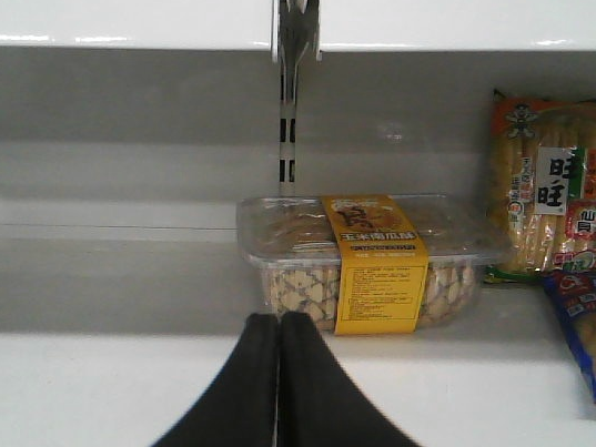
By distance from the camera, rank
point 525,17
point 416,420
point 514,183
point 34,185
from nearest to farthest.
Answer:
point 525,17
point 416,420
point 514,183
point 34,185

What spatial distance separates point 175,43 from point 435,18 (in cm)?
11.5

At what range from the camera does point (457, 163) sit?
645 millimetres

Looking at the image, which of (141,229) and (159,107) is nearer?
(159,107)

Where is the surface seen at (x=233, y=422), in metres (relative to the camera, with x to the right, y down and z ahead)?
(-0.009, 0.027, 0.075)

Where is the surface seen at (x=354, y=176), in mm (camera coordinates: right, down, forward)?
(67, -56, 653)

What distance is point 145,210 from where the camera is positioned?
0.674 metres

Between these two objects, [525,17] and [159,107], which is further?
[159,107]

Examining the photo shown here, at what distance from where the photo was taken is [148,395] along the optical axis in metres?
0.426

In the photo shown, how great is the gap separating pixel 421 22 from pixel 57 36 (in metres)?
0.163

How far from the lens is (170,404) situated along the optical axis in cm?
41.7

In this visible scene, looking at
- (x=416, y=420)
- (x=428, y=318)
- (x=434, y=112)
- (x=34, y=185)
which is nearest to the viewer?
(x=416, y=420)

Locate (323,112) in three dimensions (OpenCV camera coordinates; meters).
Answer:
(0.029, -0.126, 0.622)

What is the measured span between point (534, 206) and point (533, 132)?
77mm

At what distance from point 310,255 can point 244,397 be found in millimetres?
376

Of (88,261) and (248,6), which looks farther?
(88,261)

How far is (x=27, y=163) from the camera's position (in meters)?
0.653

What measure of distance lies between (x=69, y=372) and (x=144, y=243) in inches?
9.83

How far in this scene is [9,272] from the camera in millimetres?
608

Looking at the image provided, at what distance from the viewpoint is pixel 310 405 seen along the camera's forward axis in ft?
0.264

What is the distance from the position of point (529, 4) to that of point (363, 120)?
0.396 metres

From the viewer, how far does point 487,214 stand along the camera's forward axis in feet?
2.012

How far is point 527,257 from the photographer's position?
0.586 m
